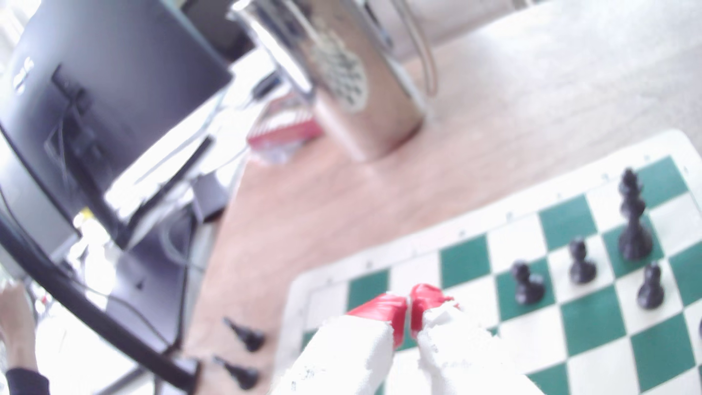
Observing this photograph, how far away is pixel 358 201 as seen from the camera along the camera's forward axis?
0.416 m

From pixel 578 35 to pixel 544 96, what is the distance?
122 mm

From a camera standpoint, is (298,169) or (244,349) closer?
(244,349)

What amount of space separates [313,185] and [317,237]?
0.087 meters

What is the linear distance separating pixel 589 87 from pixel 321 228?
284mm

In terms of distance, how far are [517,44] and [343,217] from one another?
0.927ft

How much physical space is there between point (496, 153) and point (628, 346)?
0.689 ft

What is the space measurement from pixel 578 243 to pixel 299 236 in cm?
27.0

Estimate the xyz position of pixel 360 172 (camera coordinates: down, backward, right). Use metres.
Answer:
(-0.035, -0.451, -0.008)

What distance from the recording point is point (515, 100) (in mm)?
396

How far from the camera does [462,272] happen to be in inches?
11.65

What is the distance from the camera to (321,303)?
34.9 centimetres

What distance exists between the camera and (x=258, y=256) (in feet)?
1.453

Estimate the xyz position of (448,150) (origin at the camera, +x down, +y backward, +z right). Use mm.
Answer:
(-51, -398, 72)

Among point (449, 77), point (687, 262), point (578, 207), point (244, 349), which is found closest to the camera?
point (687, 262)

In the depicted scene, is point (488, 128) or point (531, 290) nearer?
point (531, 290)

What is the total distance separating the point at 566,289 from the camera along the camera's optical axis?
241mm

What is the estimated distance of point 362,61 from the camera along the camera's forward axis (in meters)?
0.392

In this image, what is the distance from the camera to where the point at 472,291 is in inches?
11.03

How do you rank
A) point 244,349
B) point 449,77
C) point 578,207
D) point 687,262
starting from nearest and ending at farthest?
point 687,262 → point 578,207 → point 244,349 → point 449,77

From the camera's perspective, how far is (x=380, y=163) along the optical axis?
0.440 meters

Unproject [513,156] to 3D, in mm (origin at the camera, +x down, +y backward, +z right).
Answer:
(-41, -345, 116)
